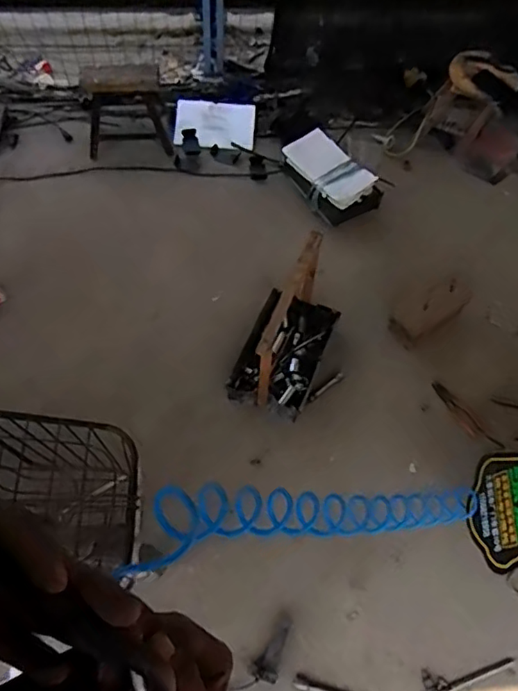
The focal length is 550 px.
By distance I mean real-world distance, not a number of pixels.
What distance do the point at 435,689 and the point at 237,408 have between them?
2.647 feet

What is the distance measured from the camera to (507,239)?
189.0cm

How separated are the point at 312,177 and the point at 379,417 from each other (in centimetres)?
80.3

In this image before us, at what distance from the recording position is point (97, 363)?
1.73 meters

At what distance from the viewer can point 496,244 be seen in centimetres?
189.3

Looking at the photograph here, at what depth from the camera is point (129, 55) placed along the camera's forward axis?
2.29m

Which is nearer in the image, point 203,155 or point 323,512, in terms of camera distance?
point 323,512

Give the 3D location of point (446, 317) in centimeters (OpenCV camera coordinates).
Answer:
(53.1, -8.0, 156.3)

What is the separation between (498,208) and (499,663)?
1.41 metres

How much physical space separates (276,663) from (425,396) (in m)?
0.78

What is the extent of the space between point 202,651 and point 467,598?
1.12 meters

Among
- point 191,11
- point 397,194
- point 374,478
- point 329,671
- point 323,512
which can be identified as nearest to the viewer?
point 323,512

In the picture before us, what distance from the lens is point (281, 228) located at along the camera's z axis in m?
1.76

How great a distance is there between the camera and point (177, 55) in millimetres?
2366

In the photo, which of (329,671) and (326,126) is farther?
(326,126)

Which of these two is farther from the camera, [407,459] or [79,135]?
[79,135]

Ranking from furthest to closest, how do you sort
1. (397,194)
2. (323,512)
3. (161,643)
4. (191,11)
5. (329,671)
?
(191,11), (397,194), (329,671), (323,512), (161,643)

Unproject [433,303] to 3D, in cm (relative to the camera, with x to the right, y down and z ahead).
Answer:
(49.8, -11.8, 158.0)

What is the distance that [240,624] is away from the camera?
48.20 inches

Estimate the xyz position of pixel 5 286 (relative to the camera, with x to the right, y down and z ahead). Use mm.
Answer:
(-845, -196, 1865)

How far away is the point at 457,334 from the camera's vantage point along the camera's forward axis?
1565 mm

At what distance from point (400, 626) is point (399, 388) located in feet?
1.99

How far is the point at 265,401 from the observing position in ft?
4.92
